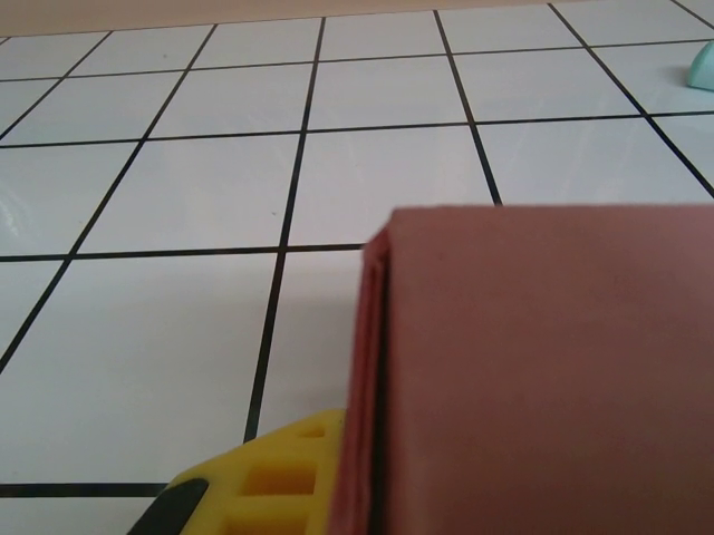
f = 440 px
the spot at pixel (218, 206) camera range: 220 mm.
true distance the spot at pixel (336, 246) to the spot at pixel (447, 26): 271 mm.
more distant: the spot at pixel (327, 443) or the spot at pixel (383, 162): The spot at pixel (383, 162).
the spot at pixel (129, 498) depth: 129 mm.
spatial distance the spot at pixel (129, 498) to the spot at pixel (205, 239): 111 mm.
